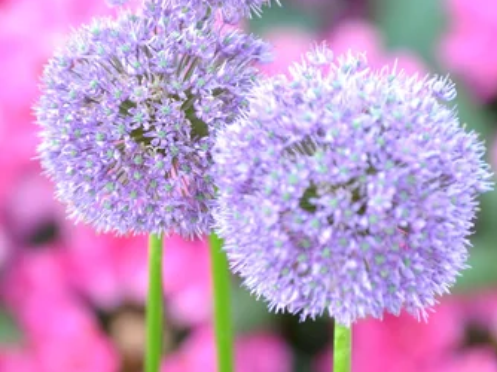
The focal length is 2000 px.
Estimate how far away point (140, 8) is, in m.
0.75
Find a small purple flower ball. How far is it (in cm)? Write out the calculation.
Pixel: (348, 191)
Edges: (220, 194), (488, 185)
Span in the image = sqrt((488 - 220)^2 + (194 - 185)^2) = 268 px
Actual span ≈ 9.5 cm
Distance = focal length * actual span / span in the image = 2000 * 9.5 / 268 = 70.9 cm
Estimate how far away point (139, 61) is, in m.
0.74
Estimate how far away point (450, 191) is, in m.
0.71
